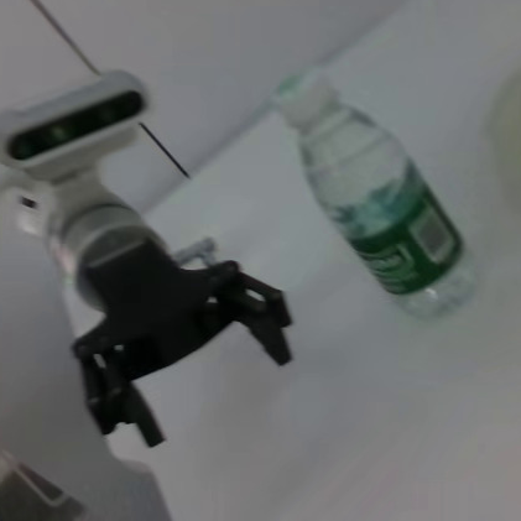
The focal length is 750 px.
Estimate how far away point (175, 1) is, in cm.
90.1
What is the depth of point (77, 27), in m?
0.871
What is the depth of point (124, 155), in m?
0.935
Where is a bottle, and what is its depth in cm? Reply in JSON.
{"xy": [380, 218], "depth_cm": 43.4}
